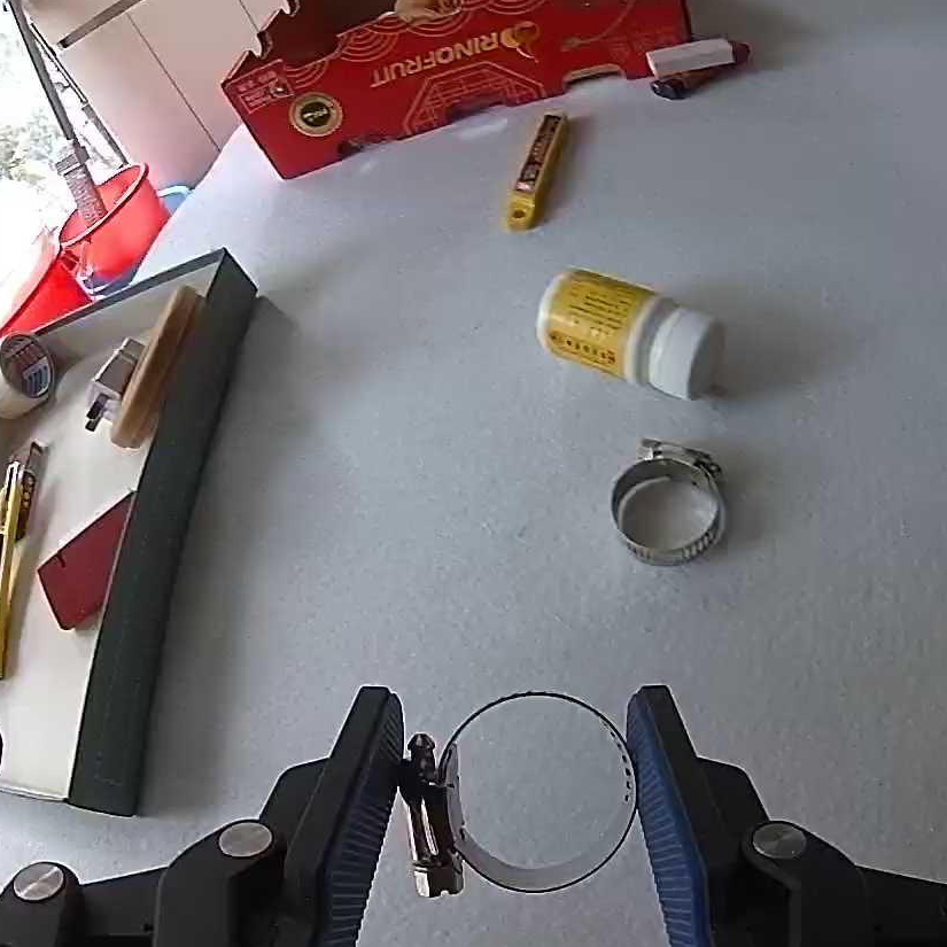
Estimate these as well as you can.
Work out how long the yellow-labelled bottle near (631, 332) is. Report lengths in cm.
6.7 cm.
